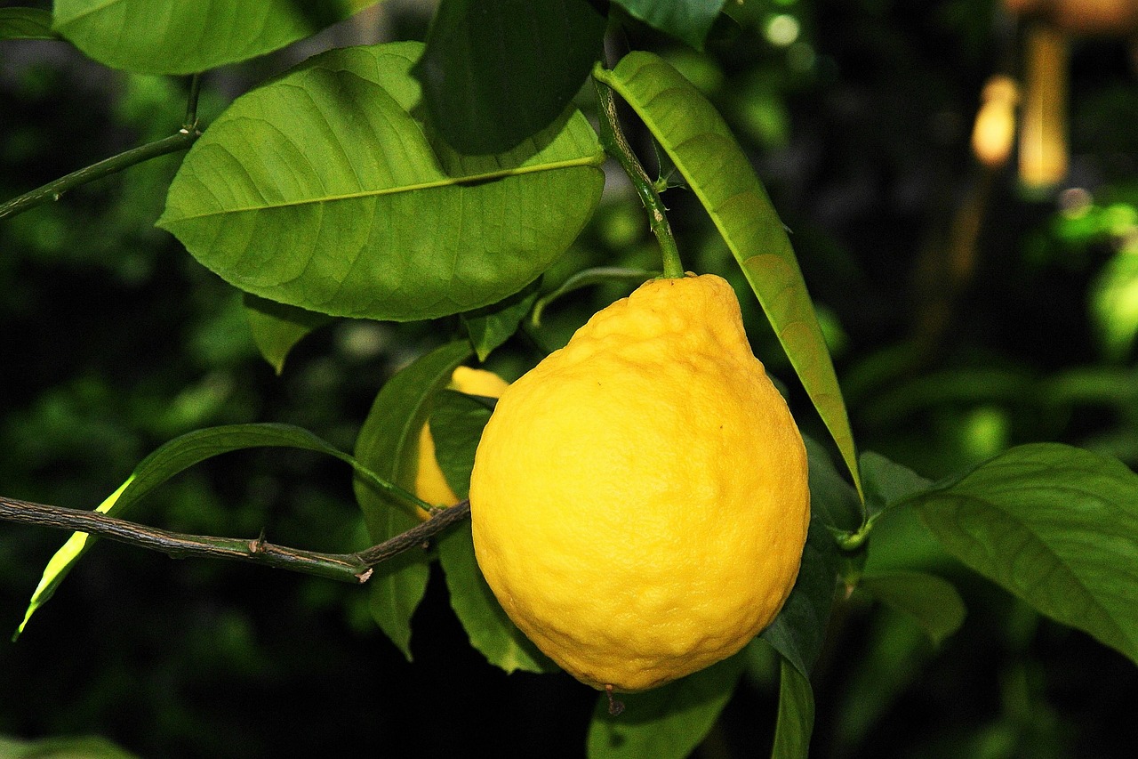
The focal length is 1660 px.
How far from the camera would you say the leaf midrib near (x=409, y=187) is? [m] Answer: 0.454
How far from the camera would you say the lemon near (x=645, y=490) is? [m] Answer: 0.404
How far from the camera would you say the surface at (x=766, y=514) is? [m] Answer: 0.412
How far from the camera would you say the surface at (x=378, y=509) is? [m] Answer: 0.528
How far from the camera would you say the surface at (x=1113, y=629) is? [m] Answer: 0.453
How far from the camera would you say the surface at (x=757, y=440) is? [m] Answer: 0.416
